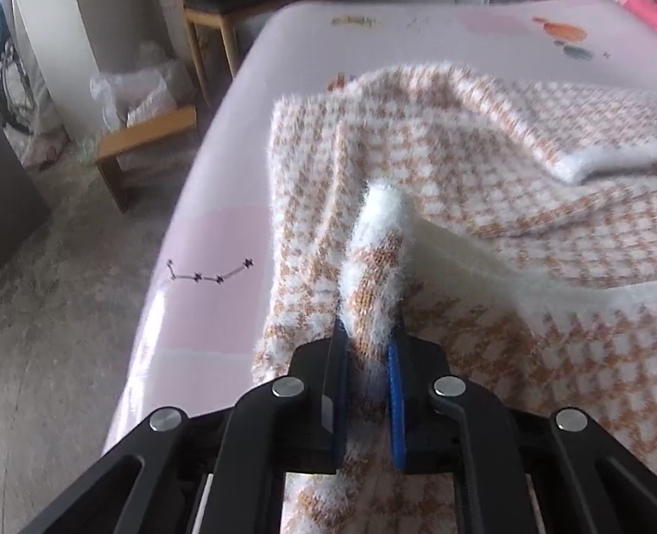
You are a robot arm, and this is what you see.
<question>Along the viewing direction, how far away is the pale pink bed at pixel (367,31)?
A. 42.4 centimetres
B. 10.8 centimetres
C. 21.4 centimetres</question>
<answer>A.</answer>
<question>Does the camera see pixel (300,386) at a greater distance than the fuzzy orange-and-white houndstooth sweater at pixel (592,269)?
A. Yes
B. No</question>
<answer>B.</answer>
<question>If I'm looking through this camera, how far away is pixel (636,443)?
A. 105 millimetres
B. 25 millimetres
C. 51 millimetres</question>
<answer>A.</answer>
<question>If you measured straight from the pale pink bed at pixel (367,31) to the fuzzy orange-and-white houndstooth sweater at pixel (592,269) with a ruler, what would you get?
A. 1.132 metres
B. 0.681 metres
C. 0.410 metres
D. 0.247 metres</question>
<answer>C.</answer>
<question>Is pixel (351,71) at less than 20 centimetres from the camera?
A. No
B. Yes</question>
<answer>A.</answer>
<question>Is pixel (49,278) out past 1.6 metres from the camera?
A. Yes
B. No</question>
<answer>B.</answer>
